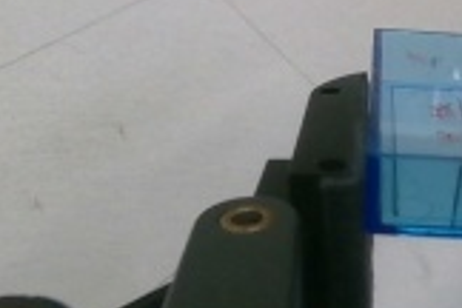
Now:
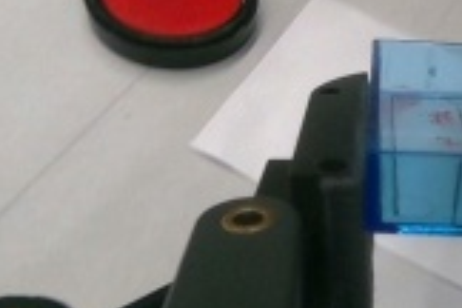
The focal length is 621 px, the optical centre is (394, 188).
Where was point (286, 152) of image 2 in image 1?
out of view
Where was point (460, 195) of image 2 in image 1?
moved
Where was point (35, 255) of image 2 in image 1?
out of view
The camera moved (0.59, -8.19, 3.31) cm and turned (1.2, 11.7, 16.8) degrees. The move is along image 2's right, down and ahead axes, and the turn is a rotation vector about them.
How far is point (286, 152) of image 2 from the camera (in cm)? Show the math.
In image 1: out of view, so can't triangulate
Depth by eye ≈ 23.8 cm
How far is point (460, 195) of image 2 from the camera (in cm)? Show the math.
In image 1: it moved, so can't triangulate
Depth by eye ≈ 8.7 cm
